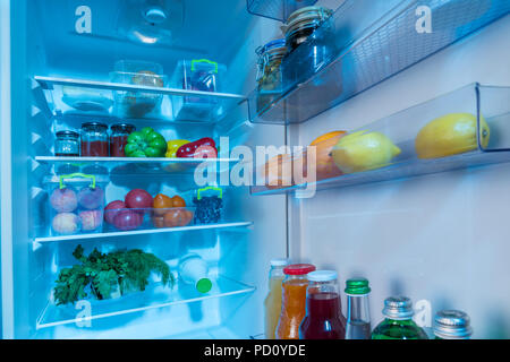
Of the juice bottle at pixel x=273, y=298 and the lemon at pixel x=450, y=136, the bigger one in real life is the juice bottle.
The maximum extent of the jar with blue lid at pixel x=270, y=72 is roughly 14 cm.
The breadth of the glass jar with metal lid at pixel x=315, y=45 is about 9 cm.
